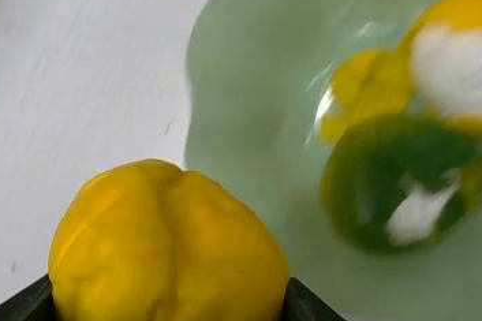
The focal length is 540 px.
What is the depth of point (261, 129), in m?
0.307
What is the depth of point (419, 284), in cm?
26.9
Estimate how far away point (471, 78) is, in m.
0.244
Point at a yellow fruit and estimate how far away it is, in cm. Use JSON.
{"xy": [168, 276], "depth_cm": 11.8}
